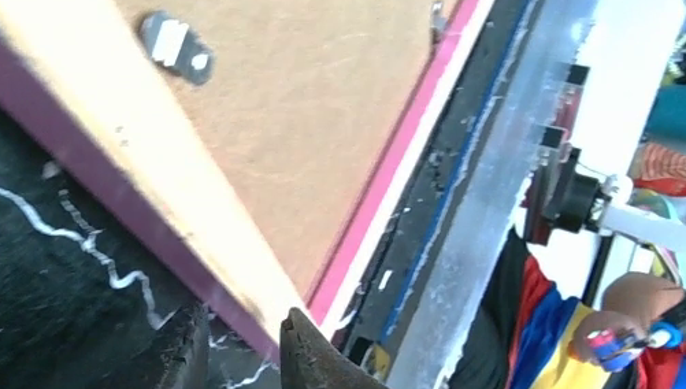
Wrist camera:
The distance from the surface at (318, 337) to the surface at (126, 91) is 0.060 metres.
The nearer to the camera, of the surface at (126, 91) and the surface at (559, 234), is the surface at (126, 91).
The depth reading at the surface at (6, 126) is 0.090 metres.
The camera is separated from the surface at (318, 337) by 0.118 metres.
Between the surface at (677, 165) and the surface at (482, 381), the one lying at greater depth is the surface at (677, 165).
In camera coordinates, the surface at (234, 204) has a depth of 0.147 metres.
